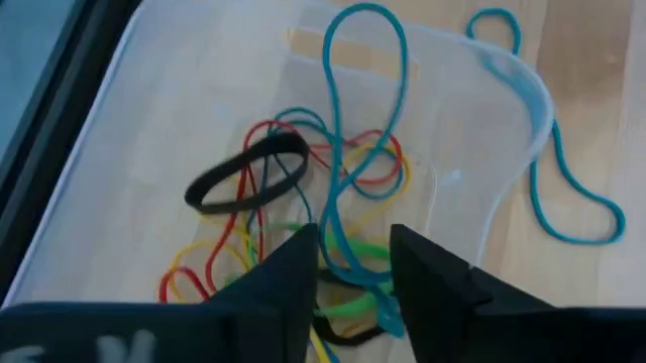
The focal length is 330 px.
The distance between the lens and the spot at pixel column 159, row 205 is 18 cm.
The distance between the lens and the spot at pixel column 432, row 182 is 17 cm.
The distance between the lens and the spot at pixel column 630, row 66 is 18 cm.
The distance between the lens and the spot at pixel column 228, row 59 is 19 cm.
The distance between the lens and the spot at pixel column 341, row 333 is 15 cm.
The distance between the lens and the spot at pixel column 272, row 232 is 17 cm.
